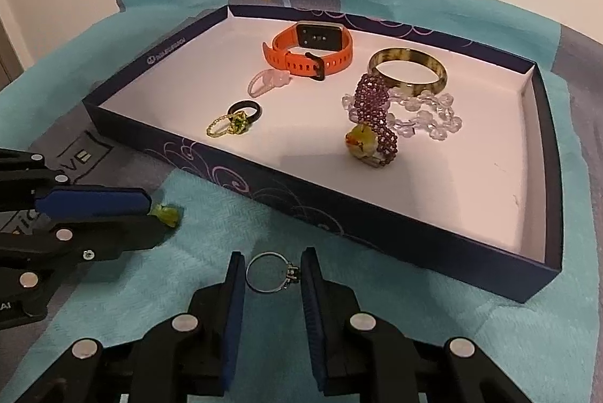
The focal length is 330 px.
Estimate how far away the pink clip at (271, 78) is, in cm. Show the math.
Real size ≈ 3.3 cm
Opposite edges: (248, 89), (289, 71)
Size in the image = √((289 - 248)² + (89 - 71)²) = 45 px
Depth = focal length × real size / size in the image = 330 × 3.3 / 45 = 24.2 cm
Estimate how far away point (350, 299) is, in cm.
9.2
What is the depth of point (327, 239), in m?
0.15
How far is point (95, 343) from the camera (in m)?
0.07
